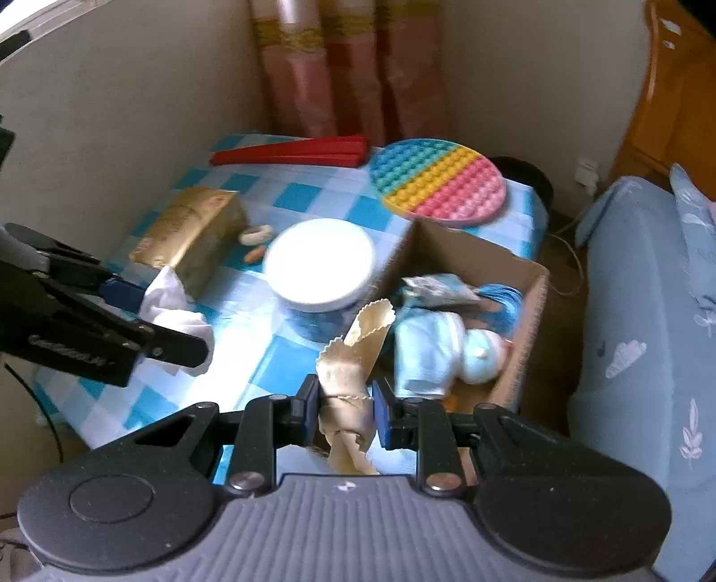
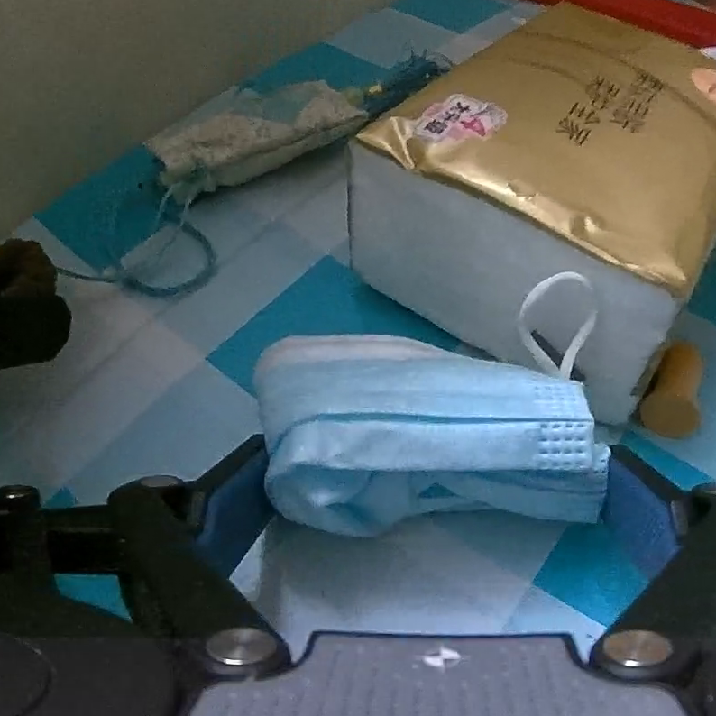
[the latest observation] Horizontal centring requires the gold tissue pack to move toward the left.
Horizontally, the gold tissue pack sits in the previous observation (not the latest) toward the left.
